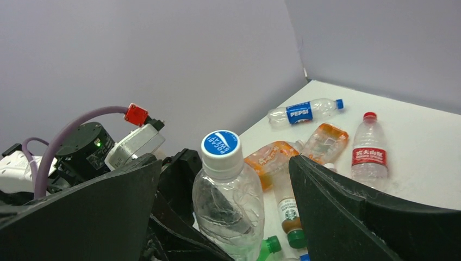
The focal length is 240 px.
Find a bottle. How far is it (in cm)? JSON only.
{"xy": [226, 187], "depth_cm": 18.5}
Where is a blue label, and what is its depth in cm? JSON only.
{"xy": [298, 111], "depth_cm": 74.2}
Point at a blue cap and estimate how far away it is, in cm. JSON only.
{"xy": [340, 105], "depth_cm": 71.4}
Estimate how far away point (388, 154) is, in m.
0.56
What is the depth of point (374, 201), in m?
0.07
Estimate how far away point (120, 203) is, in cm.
9.7
